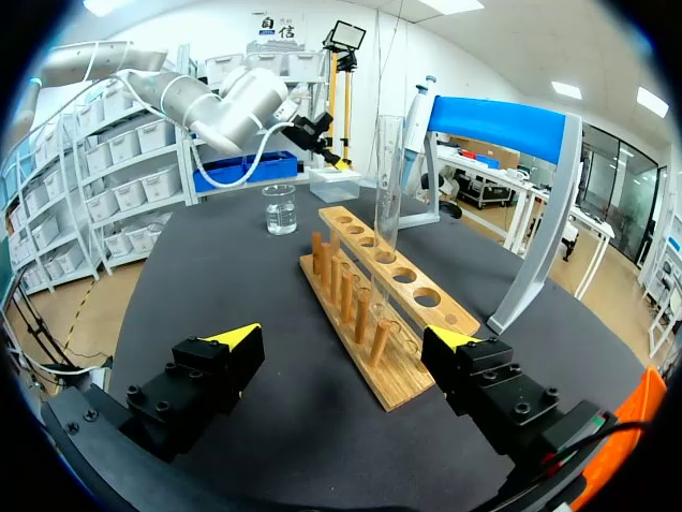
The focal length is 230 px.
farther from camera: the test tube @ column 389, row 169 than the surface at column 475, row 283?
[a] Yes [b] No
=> b
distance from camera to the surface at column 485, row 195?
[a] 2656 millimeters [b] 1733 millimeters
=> a
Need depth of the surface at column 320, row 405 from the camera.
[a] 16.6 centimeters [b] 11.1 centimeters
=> a
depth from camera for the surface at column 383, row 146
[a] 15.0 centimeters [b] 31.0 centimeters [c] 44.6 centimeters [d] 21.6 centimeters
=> a
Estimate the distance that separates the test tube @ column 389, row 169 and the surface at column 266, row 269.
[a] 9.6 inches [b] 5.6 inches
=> a
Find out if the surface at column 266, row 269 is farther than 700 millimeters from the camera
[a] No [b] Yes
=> a
